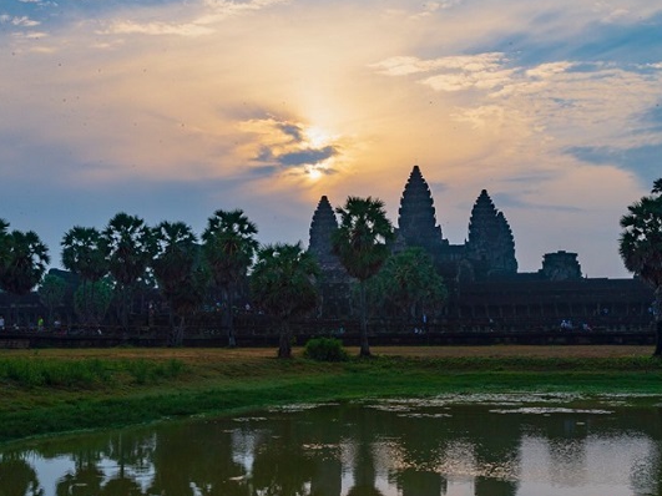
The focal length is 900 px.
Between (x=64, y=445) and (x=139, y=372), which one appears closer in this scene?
(x=64, y=445)

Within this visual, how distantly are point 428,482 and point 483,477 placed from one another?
123 centimetres

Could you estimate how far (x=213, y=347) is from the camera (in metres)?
72.9

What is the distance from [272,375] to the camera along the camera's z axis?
46.0 metres

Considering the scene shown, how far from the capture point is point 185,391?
35.5 metres

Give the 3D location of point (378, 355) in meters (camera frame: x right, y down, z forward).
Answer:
(3.07, 6.99, 58.38)

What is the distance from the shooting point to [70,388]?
3201 cm

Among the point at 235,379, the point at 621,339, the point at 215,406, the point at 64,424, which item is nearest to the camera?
the point at 64,424

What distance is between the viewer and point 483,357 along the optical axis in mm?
54358

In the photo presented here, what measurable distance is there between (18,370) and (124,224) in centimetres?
4765

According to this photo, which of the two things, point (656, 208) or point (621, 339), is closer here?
point (656, 208)

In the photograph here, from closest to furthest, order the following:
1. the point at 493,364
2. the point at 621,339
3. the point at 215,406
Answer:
the point at 215,406
the point at 493,364
the point at 621,339

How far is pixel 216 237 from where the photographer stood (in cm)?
7073

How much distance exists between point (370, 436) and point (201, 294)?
51.4m

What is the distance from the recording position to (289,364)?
165 ft

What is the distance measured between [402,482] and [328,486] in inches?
55.0

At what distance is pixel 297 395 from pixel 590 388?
14.2m

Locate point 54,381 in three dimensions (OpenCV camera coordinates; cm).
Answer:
(-981, 475, 3194)

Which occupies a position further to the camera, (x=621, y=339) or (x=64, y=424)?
(x=621, y=339)

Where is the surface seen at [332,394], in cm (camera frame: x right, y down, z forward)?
(5, 647, 3978)

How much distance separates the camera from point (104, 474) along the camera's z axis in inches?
711

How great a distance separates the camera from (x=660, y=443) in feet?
72.9

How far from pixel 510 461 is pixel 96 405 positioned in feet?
47.7
